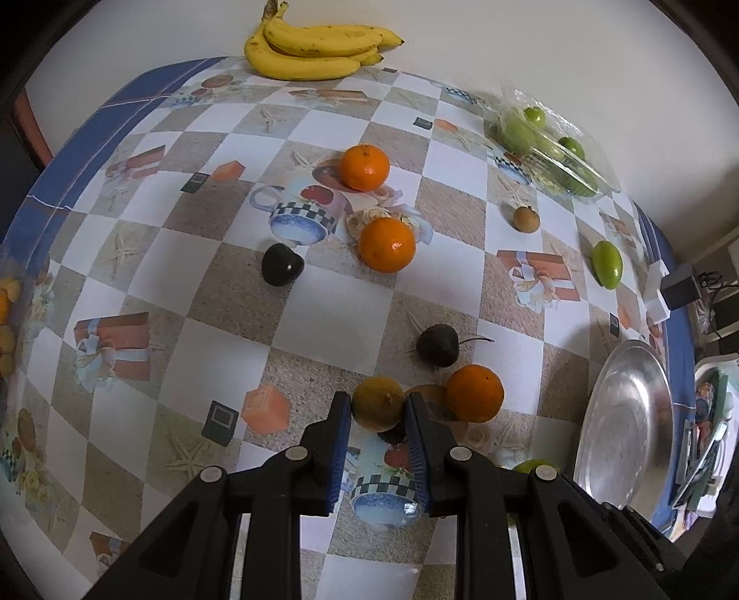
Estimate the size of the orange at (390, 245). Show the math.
Actual span ≈ 3.7 cm
Edge pixels: (358, 245), (415, 245)
Apparent span = 415 - 358 = 57 px
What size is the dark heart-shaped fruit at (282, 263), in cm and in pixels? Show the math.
Actual span ≈ 2.5 cm
Edge pixels: (268, 283), (292, 250)
Apparent span = √((292 - 268)² + (283 - 250)²) = 41 px
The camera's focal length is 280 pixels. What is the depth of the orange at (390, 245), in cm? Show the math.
Depth = focal length · actual span / apparent span = 280 · 3.7 / 57 = 18.2 cm
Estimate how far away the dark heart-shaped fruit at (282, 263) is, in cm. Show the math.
Depth = focal length · actual span / apparent span = 280 · 2.5 / 41 = 17.1 cm
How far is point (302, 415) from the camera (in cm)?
16.2
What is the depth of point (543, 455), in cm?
18.1
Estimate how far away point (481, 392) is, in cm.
15.6
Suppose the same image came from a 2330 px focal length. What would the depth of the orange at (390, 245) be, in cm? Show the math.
Depth = focal length · actual span / apparent span = 2330 · 3.7 / 57 = 151.2 cm
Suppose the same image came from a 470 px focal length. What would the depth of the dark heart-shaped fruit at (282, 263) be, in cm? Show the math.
Depth = focal length · actual span / apparent span = 470 · 2.5 / 41 = 28.7 cm
